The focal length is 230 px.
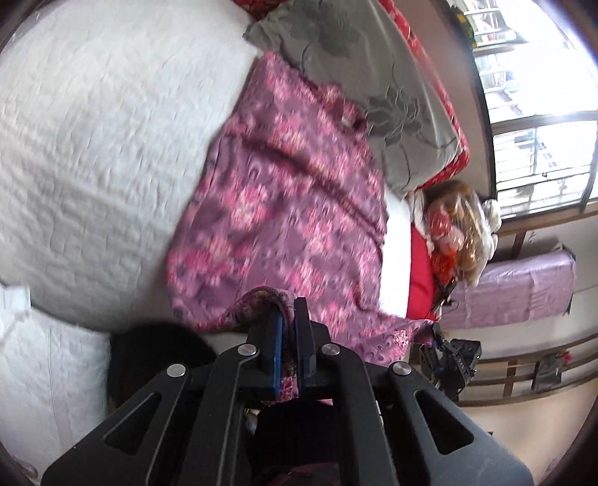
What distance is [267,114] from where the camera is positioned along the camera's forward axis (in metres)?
0.244

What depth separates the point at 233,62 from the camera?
0.783 ft

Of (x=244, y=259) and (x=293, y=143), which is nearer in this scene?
(x=244, y=259)

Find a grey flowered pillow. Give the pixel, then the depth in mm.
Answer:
(358, 75), 350 mm

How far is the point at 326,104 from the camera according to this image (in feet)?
1.160

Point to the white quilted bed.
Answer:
(97, 149)

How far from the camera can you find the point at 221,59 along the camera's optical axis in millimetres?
223

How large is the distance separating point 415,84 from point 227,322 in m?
0.571

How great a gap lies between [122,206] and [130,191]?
1.4cm

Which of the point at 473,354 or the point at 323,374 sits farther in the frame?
the point at 473,354

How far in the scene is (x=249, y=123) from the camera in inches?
8.96

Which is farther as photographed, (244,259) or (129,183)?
(244,259)

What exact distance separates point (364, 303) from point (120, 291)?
351mm

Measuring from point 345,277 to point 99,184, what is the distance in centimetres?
33.3

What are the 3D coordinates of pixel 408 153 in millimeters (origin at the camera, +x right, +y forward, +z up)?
(309, 507, 240)

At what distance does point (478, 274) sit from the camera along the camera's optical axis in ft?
3.317

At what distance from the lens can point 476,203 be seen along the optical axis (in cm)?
91.4

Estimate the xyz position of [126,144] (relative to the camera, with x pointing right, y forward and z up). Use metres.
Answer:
(-0.133, 0.141, 0.082)

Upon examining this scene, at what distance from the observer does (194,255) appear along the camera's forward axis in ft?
0.604
